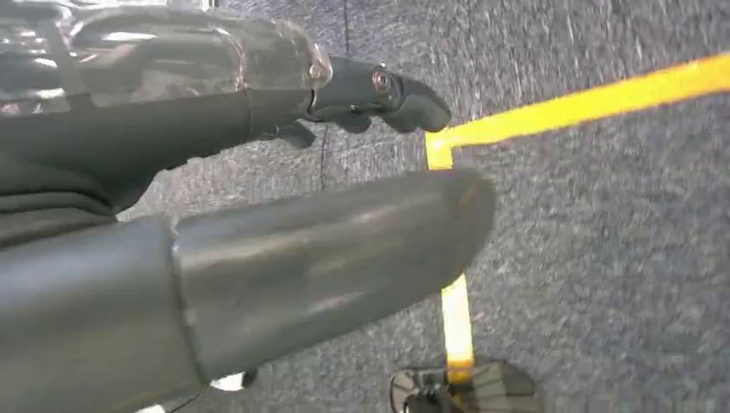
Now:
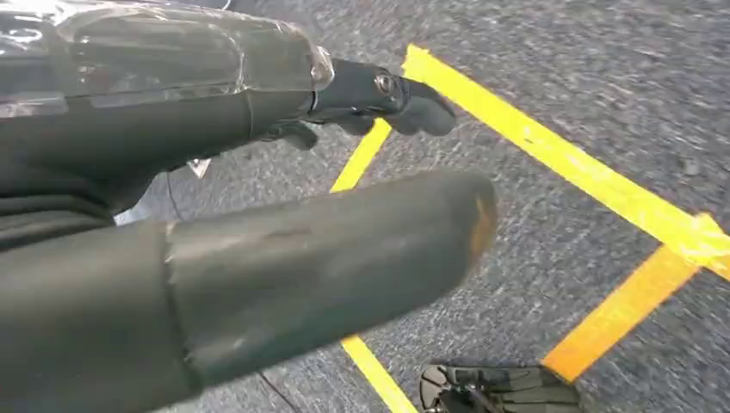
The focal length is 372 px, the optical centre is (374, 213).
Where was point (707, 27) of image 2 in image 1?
[649, 48]
